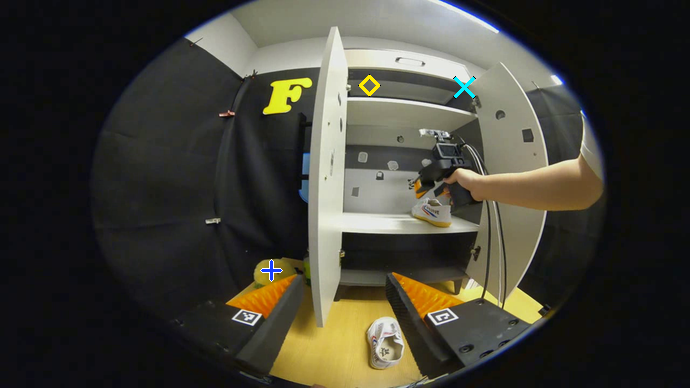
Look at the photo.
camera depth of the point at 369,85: 23.7 inches
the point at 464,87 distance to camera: 16.7 inches
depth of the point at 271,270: 20.7 inches
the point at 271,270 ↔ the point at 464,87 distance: 42.9 inches
